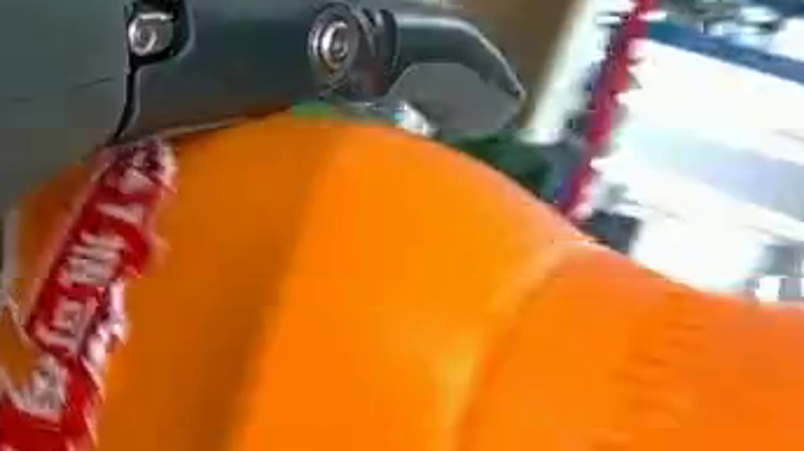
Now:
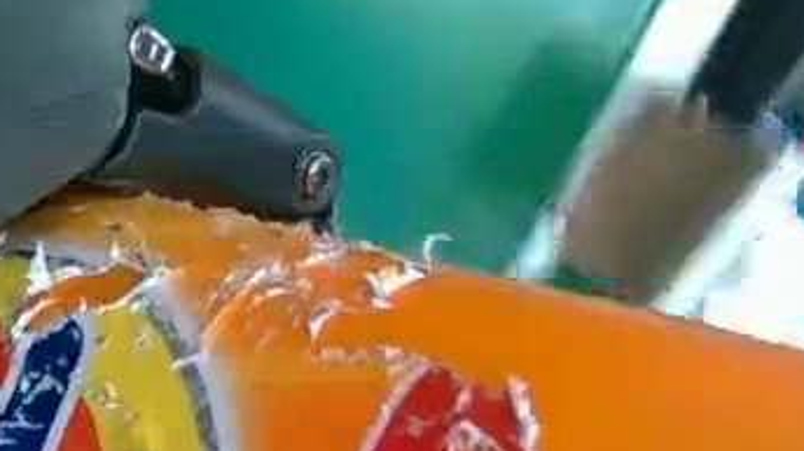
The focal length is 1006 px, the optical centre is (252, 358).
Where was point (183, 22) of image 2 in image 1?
out of view
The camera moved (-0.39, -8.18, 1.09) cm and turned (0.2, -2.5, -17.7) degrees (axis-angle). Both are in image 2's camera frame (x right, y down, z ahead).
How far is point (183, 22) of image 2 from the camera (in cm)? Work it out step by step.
Match in image 1: out of view, so can't triangulate
Depth ~ 40.3 cm
